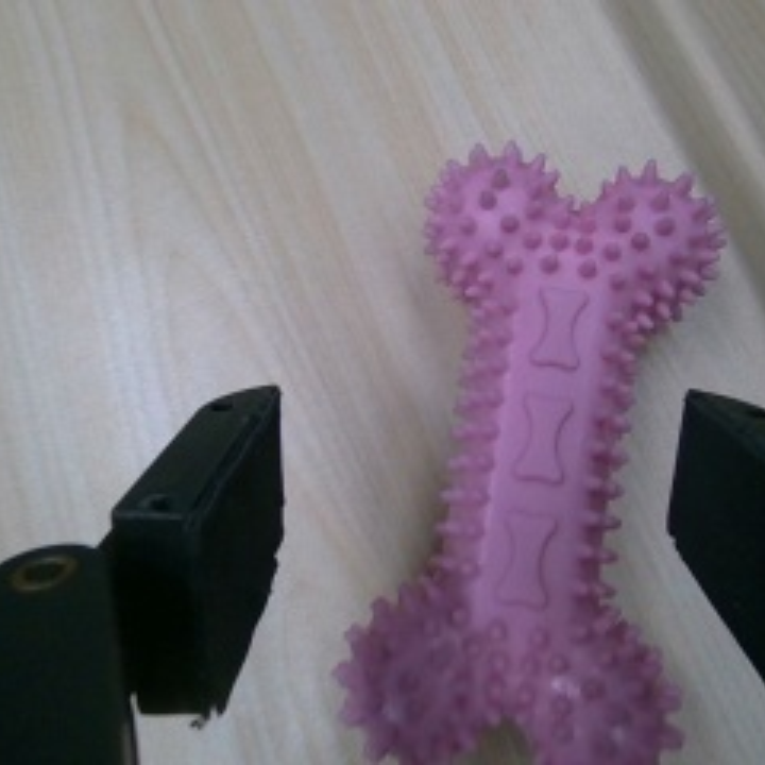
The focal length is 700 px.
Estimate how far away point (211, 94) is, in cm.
17.3
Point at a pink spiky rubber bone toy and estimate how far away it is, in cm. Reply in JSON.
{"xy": [502, 642], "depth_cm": 11.4}
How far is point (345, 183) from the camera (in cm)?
16.5
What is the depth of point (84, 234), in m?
0.166
